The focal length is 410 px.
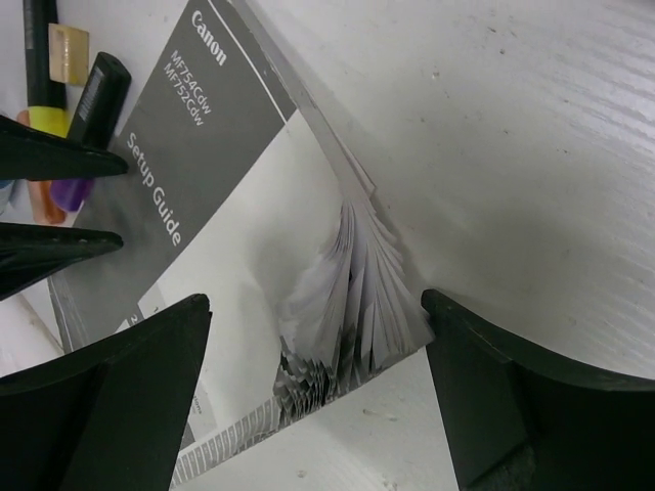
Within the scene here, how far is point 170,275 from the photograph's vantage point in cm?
21.0

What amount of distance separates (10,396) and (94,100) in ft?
0.717

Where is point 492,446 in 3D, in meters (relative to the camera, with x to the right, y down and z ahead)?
(0.035, 0.042, 0.085)

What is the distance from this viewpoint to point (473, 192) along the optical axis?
0.135 m

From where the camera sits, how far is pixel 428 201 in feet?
0.471

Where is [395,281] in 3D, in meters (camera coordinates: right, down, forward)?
(0.023, 0.011, 0.139)

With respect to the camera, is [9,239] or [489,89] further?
[9,239]

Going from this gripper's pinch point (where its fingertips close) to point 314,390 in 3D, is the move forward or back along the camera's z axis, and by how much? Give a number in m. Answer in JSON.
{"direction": "back", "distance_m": 0.022}

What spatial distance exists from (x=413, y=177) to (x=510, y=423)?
0.297 feet

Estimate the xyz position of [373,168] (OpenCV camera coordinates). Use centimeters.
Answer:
(1.6, -3.0, 15.3)

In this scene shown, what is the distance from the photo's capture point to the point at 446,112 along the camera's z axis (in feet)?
0.443

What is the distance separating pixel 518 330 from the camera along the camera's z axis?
0.440 feet

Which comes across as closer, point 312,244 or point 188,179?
point 312,244

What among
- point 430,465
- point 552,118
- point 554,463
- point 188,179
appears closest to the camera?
point 554,463

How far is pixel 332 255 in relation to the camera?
0.142 m

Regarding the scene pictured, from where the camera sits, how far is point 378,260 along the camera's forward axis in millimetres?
140

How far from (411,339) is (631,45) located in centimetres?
10.3

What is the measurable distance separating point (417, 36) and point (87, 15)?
0.213 m

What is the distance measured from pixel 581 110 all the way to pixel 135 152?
20.8cm

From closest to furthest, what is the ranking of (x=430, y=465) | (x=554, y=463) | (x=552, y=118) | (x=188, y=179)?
1. (x=554, y=463)
2. (x=552, y=118)
3. (x=430, y=465)
4. (x=188, y=179)

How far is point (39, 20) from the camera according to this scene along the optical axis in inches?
9.90

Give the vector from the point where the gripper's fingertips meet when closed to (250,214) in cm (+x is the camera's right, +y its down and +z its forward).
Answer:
(-2.9, -3.4, 2.3)

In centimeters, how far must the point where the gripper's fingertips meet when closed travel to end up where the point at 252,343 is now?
4.4

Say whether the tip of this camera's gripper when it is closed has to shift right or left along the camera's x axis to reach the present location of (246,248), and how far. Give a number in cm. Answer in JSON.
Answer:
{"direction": "left", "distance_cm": 3.1}

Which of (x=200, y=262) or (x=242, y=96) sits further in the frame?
(x=200, y=262)

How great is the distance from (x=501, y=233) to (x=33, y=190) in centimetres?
31.4

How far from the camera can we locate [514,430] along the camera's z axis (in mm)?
75
